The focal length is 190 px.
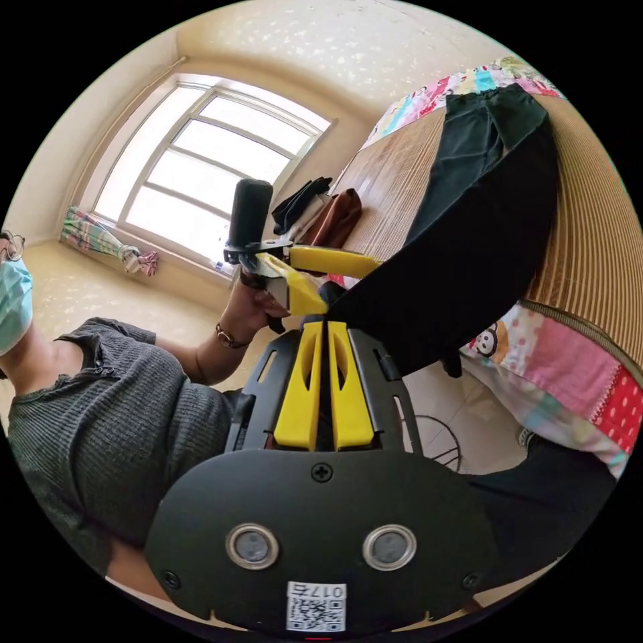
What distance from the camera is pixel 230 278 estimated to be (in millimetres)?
1770

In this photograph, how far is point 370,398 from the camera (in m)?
0.071

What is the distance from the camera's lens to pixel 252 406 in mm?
71

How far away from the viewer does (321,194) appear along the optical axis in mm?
906

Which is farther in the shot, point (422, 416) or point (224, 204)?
point (224, 204)

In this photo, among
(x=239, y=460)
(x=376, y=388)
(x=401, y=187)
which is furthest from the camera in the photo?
(x=401, y=187)

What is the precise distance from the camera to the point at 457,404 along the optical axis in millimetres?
778

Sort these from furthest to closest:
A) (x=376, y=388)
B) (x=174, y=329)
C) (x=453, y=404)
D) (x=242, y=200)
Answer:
(x=174, y=329) → (x=453, y=404) → (x=242, y=200) → (x=376, y=388)

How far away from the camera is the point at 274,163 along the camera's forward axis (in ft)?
5.054

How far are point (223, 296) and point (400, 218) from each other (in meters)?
1.836

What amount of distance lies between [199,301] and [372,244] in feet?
6.191

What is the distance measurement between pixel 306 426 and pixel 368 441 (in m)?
0.023

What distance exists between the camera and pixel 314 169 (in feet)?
5.052

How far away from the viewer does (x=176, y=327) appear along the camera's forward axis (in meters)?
1.251

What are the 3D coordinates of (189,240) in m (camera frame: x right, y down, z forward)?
(-1.429, -0.927, 1.596)

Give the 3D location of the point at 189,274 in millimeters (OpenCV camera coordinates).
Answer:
(-1363, -536, 1601)

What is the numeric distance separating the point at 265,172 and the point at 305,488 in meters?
2.359

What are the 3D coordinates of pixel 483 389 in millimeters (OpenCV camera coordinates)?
(780, 298, 684)

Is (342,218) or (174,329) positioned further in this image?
(174,329)

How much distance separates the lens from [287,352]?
9.3 centimetres

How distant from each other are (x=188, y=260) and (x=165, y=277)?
0.310m

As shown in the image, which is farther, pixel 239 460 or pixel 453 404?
pixel 453 404

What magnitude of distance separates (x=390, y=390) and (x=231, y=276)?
203.2 centimetres
